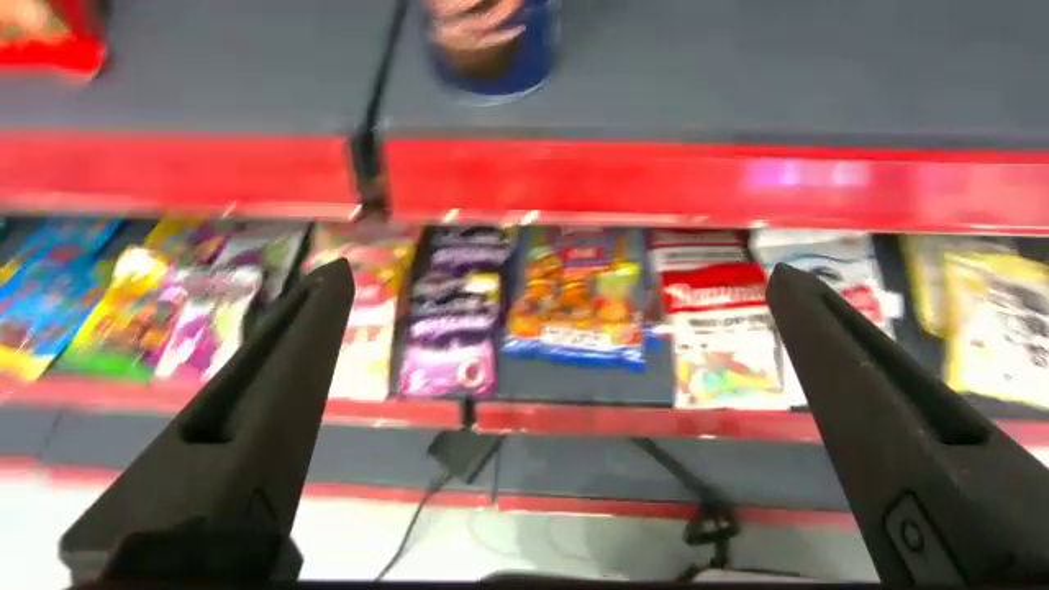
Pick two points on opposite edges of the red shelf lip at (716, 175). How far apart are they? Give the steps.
Physical size ≈ 3.7 cm
Edges: (715, 226), (717, 147)
Apparent size = √((717 - 715)² + (226 - 147)²) = 79 px
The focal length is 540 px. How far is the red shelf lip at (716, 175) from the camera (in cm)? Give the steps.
Depth = focal length × physical size / apparent size = 540 × 3.7 / 79 = 25.3 cm
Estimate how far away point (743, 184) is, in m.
0.249
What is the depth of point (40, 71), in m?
0.280
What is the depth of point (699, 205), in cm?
25.7
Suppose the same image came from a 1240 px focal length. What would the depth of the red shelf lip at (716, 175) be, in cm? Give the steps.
Depth = focal length × physical size / apparent size = 1240 × 3.7 / 79 = 58.1 cm
